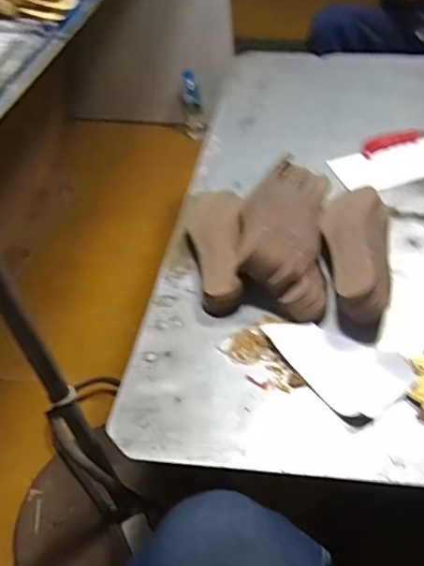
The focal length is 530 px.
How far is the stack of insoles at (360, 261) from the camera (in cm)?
73.3
